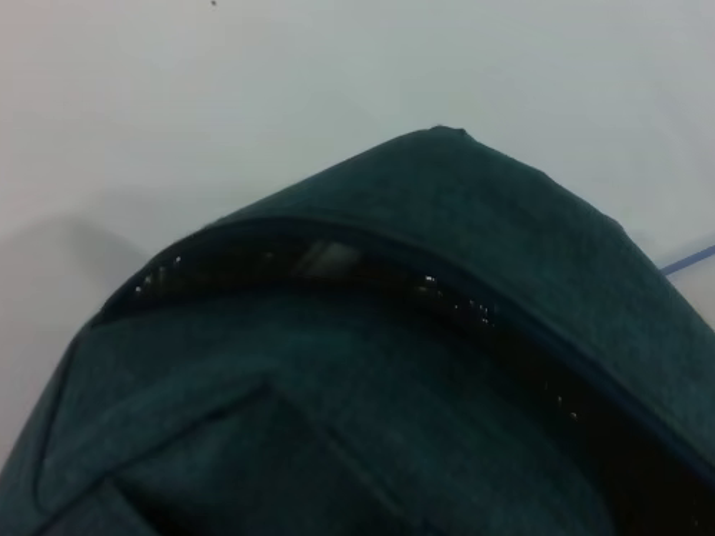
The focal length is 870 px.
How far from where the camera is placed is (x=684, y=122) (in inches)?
22.41

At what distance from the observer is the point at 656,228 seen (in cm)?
50.9

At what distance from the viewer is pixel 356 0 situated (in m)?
0.45

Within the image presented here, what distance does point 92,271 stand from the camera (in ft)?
1.04

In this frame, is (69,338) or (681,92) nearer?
(69,338)

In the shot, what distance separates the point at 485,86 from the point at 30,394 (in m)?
0.29

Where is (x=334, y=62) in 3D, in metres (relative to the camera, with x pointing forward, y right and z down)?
(0.424, -0.011, -0.100)

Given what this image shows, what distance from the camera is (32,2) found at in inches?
13.69

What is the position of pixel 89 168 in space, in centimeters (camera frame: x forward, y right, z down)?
(33.3, -10.1, -3.8)

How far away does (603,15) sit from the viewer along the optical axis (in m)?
0.57

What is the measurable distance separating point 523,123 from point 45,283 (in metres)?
0.28

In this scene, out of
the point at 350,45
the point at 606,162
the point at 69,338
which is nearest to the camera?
the point at 69,338

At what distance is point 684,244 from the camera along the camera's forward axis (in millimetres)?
517

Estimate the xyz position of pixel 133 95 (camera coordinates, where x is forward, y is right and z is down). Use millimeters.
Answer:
(356, -91, -70)

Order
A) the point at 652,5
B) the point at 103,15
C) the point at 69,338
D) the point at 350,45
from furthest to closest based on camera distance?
the point at 652,5 → the point at 350,45 → the point at 103,15 → the point at 69,338

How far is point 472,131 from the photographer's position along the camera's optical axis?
1.502 ft

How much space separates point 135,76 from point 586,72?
29.2 centimetres

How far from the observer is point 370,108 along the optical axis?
425 mm

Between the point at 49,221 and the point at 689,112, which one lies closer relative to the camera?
the point at 49,221

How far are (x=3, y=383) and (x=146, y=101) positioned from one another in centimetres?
13.1

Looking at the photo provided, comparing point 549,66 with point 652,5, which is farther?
point 652,5

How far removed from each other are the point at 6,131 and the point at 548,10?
343mm

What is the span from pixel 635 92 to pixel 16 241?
1.304 ft
